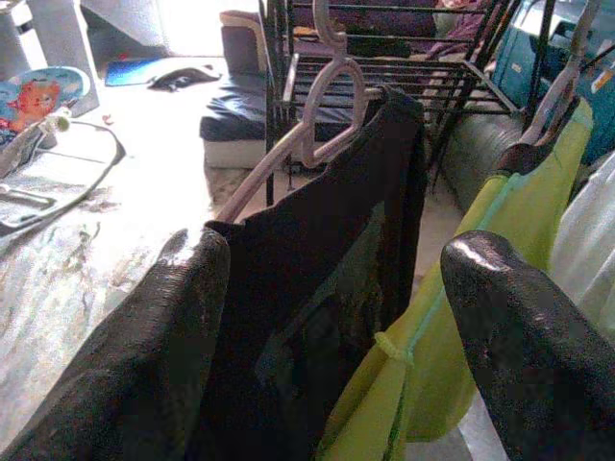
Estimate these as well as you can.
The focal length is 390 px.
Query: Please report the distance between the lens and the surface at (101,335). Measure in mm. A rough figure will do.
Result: about 62 mm
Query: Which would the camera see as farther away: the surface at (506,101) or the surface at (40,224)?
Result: the surface at (40,224)
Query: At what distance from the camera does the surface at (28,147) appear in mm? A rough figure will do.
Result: about 1170 mm
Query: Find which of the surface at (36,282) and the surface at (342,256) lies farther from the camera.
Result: the surface at (36,282)
